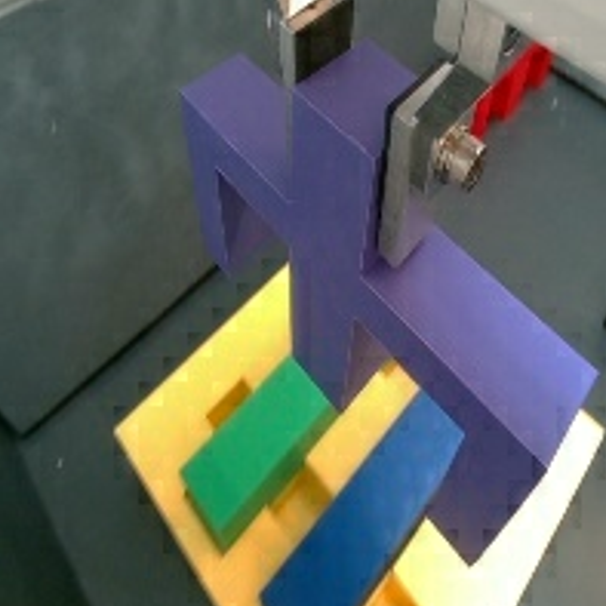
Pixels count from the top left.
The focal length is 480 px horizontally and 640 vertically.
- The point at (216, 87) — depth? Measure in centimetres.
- 19.1 centimetres.
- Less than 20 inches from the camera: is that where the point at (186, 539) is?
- Yes.
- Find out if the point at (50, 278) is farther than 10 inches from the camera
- Yes.
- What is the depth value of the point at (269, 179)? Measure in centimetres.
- 16.8 centimetres.
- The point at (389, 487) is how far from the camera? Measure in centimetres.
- 27.0 centimetres.
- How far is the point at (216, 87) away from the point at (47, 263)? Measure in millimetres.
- 251 millimetres.
